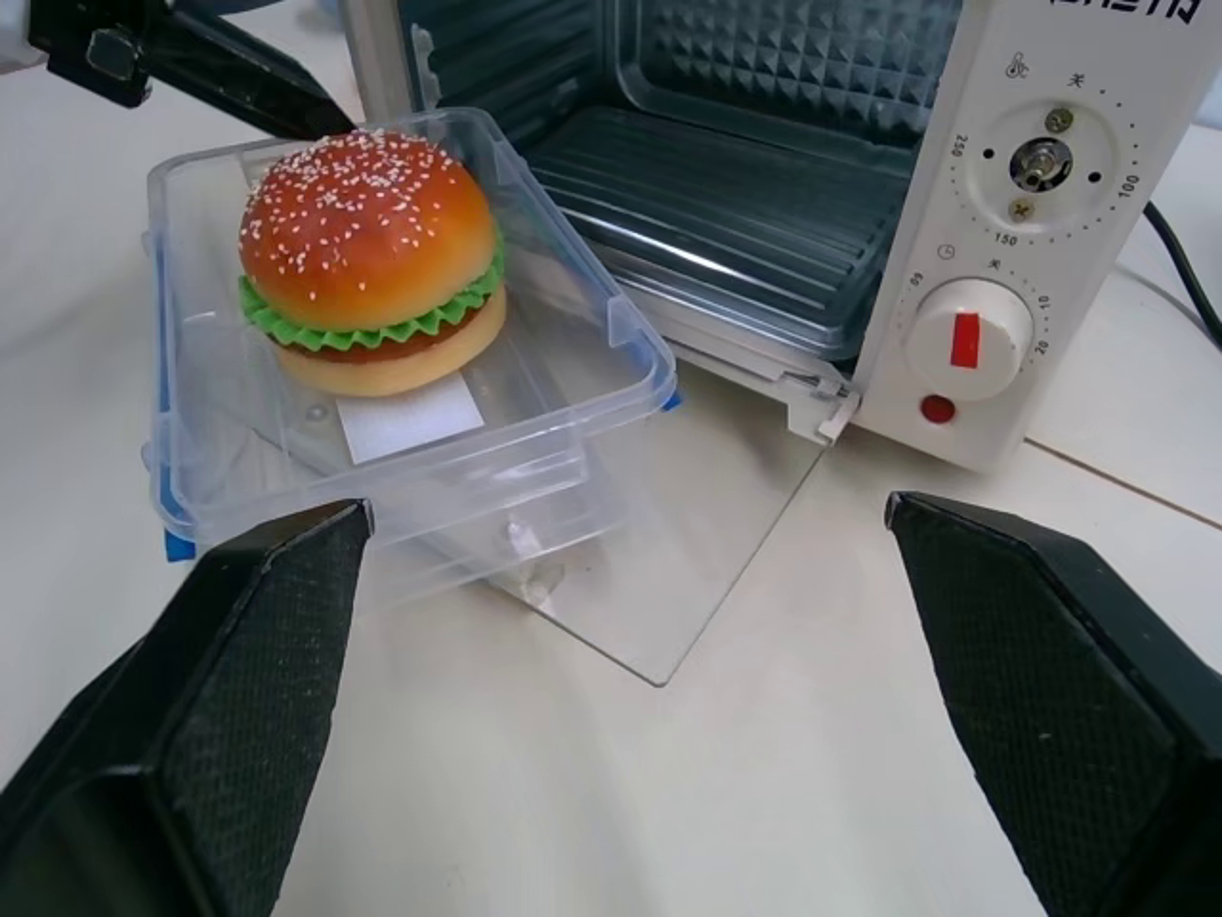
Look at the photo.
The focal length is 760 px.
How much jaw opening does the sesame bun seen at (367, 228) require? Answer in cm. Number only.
8.1
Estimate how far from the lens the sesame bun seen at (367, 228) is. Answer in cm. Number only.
23.7
